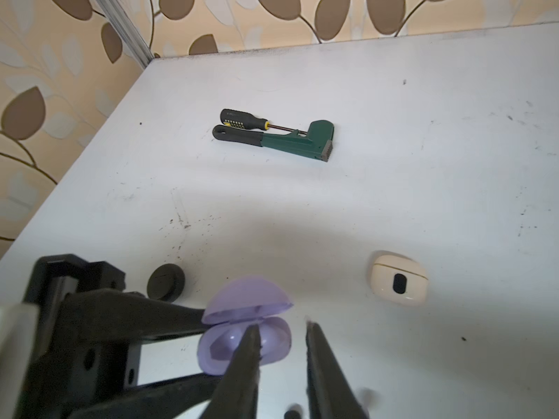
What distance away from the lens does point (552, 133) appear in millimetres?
304

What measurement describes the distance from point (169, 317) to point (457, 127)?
0.42 metres

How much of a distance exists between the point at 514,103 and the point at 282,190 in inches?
14.09

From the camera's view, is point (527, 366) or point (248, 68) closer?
point (527, 366)

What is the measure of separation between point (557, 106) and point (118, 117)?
0.81 m

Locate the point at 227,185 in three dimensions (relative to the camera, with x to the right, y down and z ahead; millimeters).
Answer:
(-84, -38, 383)

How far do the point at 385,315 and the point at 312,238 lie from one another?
4.47 inches

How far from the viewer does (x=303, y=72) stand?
48.5 centimetres

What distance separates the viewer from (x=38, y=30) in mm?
475

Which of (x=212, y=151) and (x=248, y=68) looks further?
(x=248, y=68)

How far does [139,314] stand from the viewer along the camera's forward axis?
127mm

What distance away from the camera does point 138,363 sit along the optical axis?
5.41 inches

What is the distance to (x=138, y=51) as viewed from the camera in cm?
66.2

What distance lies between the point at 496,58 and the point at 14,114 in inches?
35.16

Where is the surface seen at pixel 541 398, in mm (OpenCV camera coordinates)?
(218, 148, 198)

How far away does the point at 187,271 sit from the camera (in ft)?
1.07

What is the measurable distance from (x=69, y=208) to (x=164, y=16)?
1.606ft

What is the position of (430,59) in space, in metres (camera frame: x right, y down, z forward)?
(0.276, -0.256, 0.422)

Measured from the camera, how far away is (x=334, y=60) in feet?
1.58

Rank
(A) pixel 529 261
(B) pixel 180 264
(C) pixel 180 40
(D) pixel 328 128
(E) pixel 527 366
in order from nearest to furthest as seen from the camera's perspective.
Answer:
(E) pixel 527 366, (A) pixel 529 261, (B) pixel 180 264, (D) pixel 328 128, (C) pixel 180 40

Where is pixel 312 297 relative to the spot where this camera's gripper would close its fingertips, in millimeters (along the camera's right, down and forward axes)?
(38, 46, 178)

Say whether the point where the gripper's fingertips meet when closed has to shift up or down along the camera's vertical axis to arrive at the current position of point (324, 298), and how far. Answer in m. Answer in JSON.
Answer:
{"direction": "down", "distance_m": 0.046}

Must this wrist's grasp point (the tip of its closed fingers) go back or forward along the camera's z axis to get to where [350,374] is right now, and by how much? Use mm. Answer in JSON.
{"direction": "forward", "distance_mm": 138}

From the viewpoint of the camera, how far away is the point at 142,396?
4.59 inches

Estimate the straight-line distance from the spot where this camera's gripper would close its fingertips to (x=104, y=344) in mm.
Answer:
92

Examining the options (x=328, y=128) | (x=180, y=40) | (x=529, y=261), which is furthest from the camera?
(x=180, y=40)

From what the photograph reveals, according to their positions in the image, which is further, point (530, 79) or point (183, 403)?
point (530, 79)
